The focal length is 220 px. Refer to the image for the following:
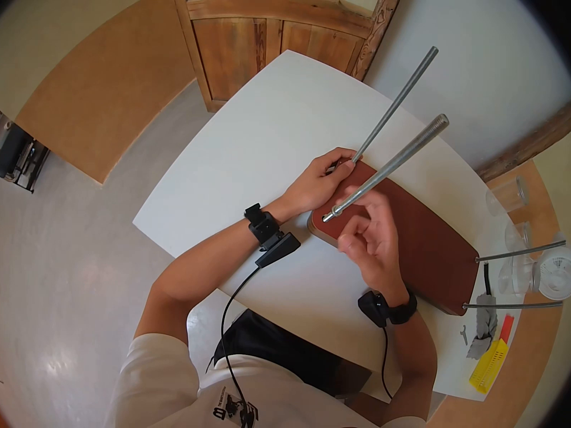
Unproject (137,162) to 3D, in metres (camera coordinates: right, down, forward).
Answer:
(-0.960, -0.353, 1.177)

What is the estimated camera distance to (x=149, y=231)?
0.342 meters

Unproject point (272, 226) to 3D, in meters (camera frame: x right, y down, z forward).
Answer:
(-0.018, 0.016, 0.302)

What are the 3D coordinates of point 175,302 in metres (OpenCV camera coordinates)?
(-0.149, 0.121, 0.256)

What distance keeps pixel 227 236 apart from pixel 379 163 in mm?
328

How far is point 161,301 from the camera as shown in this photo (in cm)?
24.1

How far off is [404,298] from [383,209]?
0.446 feet

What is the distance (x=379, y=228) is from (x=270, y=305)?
0.668ft

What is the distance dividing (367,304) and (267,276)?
16.7 cm

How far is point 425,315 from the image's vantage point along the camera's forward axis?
0.358m

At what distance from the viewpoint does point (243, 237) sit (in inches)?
12.13

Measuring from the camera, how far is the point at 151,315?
0.223 metres

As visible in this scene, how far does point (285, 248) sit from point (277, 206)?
0.065m

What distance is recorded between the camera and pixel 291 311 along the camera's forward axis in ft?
1.100

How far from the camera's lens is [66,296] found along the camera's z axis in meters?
0.829

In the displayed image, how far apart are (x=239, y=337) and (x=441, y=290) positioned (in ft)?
1.540

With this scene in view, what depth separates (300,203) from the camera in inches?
12.07

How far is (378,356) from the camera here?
34.4cm
